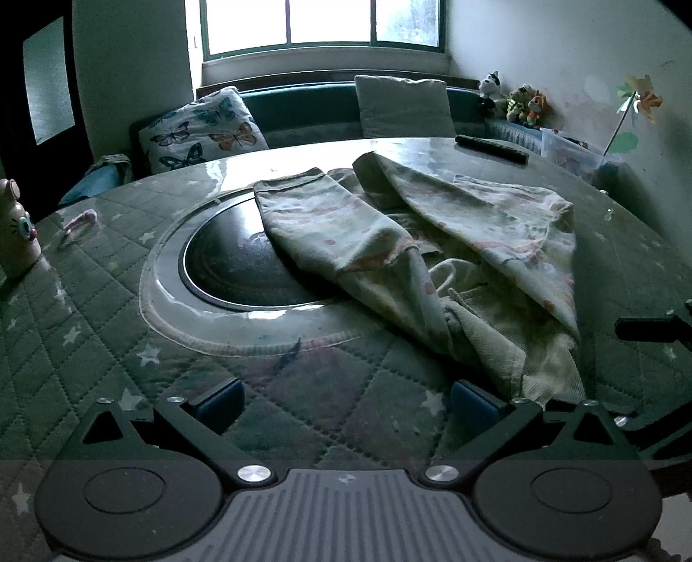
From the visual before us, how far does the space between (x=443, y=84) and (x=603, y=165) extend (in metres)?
1.096

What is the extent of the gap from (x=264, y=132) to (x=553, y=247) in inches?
71.02

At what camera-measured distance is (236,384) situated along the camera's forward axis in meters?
0.123

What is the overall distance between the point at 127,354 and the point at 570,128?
2.166 meters

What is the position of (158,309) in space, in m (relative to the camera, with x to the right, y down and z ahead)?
(-0.161, 0.005, 0.239)

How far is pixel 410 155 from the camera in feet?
1.716

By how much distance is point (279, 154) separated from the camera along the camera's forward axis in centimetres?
54.4

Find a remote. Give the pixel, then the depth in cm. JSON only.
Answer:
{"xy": [490, 146], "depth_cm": 57.2}

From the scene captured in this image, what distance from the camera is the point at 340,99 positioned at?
1.635m

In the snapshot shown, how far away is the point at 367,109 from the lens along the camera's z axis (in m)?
1.641

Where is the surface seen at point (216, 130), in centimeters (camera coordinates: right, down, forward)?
(-67.4, -88.0, 137.5)

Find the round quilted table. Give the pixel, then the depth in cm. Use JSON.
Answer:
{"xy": [86, 310], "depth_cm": 23.7}

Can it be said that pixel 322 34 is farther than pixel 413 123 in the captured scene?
Yes

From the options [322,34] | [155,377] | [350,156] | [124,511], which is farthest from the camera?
[322,34]

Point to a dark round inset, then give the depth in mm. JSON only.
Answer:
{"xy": [246, 268], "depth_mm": 278}

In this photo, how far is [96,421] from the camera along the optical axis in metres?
0.067

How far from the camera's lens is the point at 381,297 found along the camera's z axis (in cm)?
21.9

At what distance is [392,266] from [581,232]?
0.304 meters

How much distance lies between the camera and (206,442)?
71mm

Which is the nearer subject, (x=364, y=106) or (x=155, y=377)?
(x=155, y=377)

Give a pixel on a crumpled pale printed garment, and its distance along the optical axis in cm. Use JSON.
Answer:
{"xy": [433, 242], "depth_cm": 28.0}
